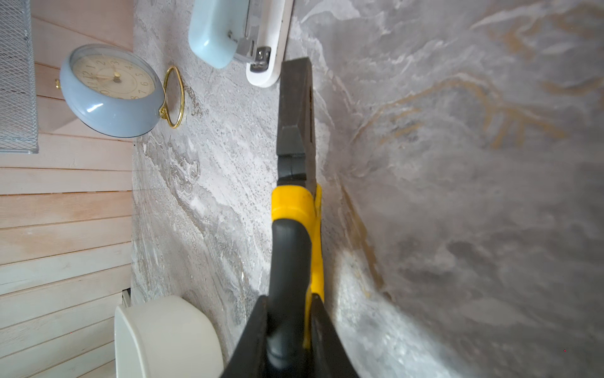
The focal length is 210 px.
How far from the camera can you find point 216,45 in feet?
0.341

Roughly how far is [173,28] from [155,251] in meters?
0.317

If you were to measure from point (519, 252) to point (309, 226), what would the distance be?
0.222ft

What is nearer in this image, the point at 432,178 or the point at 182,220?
the point at 432,178

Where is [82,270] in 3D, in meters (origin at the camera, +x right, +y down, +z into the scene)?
(-0.502, 0.189, 0.510)

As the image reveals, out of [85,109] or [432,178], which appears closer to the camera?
[432,178]

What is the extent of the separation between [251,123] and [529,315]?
0.538 ft

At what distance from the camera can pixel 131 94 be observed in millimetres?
206

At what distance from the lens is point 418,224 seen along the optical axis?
0.087 metres

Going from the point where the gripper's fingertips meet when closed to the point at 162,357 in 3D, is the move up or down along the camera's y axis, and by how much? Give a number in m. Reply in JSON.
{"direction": "down", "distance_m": 0.078}

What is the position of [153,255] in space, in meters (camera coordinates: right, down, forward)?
(-0.242, 0.113, 0.372)

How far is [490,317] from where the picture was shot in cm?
7.3

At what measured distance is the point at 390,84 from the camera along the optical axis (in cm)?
9.2

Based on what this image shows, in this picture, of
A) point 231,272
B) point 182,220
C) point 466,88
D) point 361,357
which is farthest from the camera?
point 182,220

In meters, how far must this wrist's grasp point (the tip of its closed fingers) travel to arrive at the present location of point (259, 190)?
0.083

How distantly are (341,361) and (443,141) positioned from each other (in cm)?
7.8

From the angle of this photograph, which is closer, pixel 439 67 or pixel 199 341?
pixel 439 67

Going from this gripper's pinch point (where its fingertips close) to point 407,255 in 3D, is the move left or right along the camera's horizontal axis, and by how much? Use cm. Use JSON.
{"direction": "right", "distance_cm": 4.9}

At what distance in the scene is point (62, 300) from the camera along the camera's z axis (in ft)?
1.639

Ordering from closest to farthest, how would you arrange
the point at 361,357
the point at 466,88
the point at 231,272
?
the point at 466,88 < the point at 361,357 < the point at 231,272

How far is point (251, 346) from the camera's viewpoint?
2.55 inches

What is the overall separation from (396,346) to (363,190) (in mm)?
66

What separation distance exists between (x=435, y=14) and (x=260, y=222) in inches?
5.51

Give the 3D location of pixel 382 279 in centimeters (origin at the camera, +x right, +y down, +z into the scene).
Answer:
(4.2, 4.0, 9.7)

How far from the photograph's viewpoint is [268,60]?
0.426 feet

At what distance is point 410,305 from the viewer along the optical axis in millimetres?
90

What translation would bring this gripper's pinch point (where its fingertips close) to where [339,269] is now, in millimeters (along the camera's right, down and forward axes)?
(26, -10, 17)
